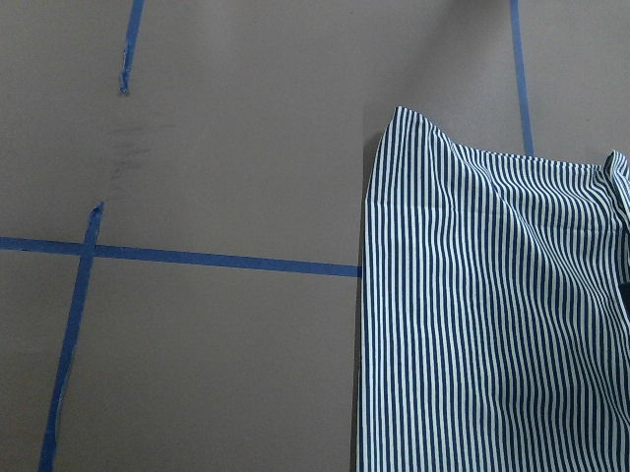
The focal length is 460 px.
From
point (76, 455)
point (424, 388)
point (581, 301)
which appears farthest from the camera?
point (581, 301)

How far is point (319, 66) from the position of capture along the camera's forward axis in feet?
1.49

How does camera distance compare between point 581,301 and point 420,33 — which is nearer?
point 581,301

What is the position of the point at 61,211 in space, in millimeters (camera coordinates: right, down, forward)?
(-208, -22, 375)

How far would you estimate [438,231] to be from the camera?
417 mm

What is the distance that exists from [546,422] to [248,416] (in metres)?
0.25

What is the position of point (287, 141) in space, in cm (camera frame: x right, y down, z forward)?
(-2.6, -9.1, 42.4)

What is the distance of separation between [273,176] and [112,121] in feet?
0.49

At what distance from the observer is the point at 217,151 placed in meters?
0.41

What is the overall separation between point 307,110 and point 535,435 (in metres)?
0.35

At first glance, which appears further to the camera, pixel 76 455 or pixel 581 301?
pixel 581 301

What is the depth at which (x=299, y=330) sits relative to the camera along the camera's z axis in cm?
37.6

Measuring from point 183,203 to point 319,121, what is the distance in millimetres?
149

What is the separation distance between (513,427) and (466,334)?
8.2 centimetres

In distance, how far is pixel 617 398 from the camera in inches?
15.58

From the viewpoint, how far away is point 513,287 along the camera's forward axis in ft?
1.36

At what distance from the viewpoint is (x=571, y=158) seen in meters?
0.47

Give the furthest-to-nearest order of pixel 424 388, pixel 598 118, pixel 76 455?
pixel 598 118, pixel 424 388, pixel 76 455

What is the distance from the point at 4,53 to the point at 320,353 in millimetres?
385

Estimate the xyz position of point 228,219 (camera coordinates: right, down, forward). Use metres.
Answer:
(-0.075, -0.016, 0.394)

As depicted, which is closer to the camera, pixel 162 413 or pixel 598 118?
pixel 162 413

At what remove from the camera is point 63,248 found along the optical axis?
36.7cm

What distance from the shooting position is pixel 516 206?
0.43 meters
